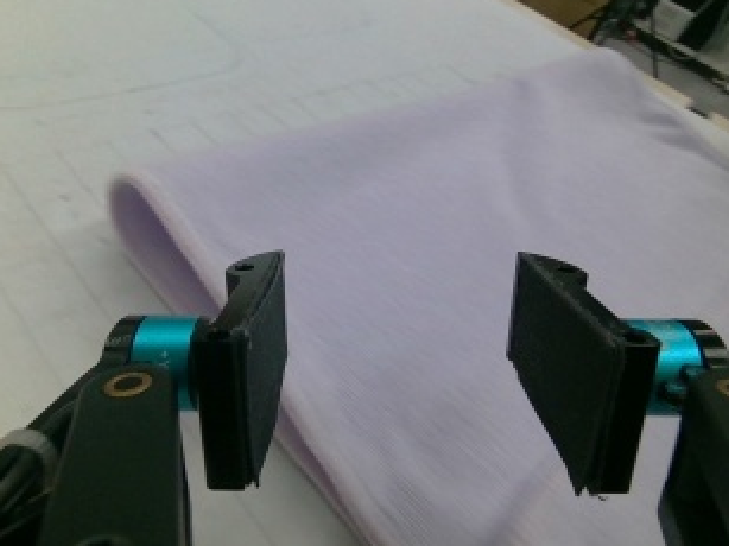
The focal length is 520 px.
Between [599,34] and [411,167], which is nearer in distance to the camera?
[411,167]

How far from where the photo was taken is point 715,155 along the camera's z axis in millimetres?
367

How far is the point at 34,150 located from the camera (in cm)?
19.0

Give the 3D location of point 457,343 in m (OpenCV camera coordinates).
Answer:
(0.033, 0.025, 0.184)

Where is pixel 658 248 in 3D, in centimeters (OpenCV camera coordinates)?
(15.0, -1.3, 26.5)

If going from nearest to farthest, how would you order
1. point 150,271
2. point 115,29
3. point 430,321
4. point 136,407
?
point 136,407 < point 150,271 < point 430,321 < point 115,29

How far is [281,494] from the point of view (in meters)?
0.13

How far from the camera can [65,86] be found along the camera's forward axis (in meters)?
0.22

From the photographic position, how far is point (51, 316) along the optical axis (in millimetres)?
146

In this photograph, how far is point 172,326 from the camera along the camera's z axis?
0.08 metres

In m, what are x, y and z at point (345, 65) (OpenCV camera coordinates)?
(-0.012, -0.126, 0.311)

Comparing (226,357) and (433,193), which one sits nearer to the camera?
(226,357)

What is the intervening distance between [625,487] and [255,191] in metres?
0.16

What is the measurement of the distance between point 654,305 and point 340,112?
0.18 meters

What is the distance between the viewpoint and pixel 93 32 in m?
0.26

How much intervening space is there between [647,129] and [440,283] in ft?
0.83

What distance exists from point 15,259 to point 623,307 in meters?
0.23

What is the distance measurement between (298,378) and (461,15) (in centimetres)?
39.4

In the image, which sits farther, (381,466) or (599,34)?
(599,34)

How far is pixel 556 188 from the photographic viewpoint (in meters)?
0.28

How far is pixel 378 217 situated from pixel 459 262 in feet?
0.13

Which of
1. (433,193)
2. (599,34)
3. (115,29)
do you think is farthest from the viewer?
(599,34)

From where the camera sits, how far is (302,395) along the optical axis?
0.496 ft
